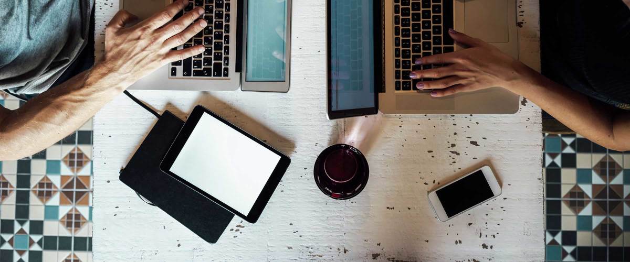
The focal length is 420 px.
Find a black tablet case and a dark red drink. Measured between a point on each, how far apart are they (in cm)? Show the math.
Black tablet case: pixel (171, 187), depth ~ 79.7 cm
Dark red drink: pixel (340, 171), depth ~ 76.6 cm
Gap across the image ~ 32.3 cm
Depth gap = 79.7 - 76.6 = 3.1 cm
Distance = sqrt(gap across the image**2 + depth gap**2) = sqrt(32.3**2 + 3.1**2) = 32.4 cm
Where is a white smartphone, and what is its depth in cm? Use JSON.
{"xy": [464, 193], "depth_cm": 78.4}
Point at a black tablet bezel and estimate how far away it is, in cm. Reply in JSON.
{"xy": [267, 186], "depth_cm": 77.4}
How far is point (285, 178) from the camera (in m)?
0.811
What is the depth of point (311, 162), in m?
0.811
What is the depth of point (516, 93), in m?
0.784
